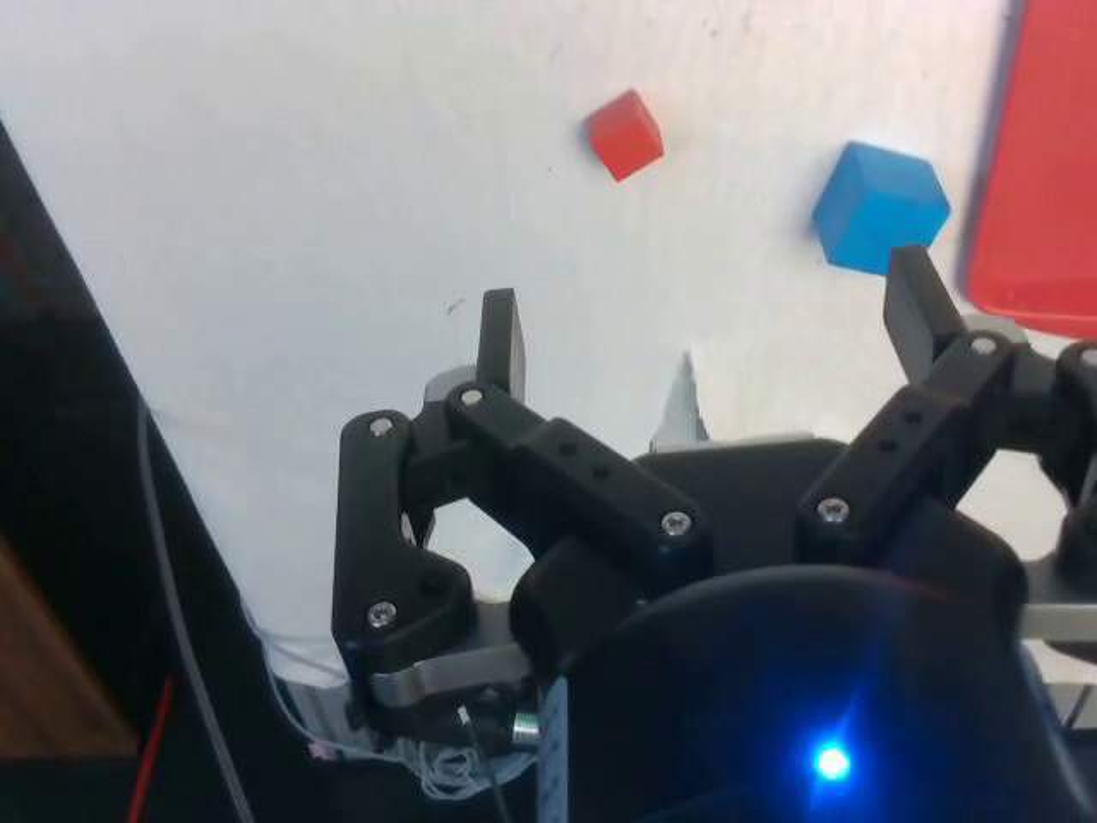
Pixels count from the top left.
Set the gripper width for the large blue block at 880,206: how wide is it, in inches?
roughly 2.9 inches
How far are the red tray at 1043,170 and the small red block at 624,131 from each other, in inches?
About 9.4 inches, straight-line.
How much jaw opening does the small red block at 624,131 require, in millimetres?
roughly 36 millimetres
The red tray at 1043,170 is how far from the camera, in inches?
About 23.0 inches.
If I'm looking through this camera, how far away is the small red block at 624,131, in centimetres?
The camera is 54.1 centimetres from the small red block at 624,131.
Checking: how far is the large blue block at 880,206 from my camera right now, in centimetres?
Around 54.5 centimetres.
